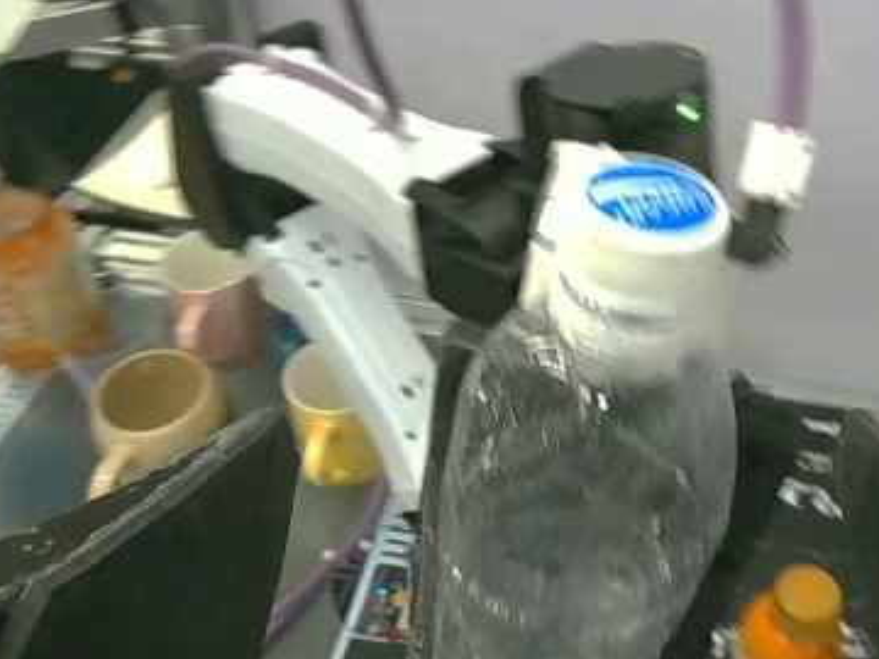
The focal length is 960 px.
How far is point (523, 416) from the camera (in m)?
0.191
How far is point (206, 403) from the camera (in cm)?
71.8
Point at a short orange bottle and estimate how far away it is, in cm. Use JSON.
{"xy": [789, 633], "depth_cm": 58.4}
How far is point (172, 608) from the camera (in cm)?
10.3
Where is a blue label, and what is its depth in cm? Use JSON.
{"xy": [648, 194], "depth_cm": 17.2}
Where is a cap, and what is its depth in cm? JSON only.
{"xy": [806, 589], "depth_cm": 58.2}
